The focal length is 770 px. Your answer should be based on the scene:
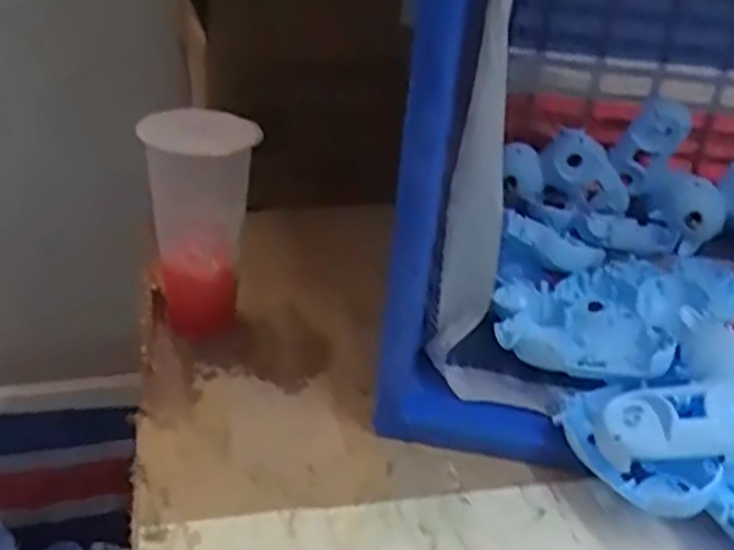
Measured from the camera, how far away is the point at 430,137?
1.564 ft

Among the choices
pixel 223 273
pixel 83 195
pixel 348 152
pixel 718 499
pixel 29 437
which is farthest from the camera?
pixel 29 437

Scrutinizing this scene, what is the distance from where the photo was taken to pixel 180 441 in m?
0.56

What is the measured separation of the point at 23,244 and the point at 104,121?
0.27 m

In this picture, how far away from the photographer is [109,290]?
3.524ft

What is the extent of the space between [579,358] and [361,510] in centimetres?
21.0

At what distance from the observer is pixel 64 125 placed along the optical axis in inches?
23.71

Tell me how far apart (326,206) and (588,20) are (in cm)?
35.5

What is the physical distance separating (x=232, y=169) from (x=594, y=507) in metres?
0.36

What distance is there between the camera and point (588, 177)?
2.735 feet

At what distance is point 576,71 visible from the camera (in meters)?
0.85

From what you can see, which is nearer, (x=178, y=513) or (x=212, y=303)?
(x=178, y=513)

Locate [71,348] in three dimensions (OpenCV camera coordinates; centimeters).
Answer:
(-45.5, 11.3, 118.7)

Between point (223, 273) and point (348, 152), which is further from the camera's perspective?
point (348, 152)

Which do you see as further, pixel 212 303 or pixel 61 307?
pixel 61 307

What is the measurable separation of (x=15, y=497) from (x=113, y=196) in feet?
1.60

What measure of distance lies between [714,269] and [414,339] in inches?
12.25

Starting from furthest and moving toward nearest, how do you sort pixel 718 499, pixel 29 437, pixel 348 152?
pixel 29 437 > pixel 348 152 > pixel 718 499

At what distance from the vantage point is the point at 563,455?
1.864 feet

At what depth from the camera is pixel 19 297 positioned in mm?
1006

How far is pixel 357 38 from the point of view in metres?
0.81

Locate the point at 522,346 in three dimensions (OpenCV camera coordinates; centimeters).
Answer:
(11.6, 5.4, 57.9)

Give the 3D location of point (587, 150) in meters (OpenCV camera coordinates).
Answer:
(0.237, -0.133, 0.827)
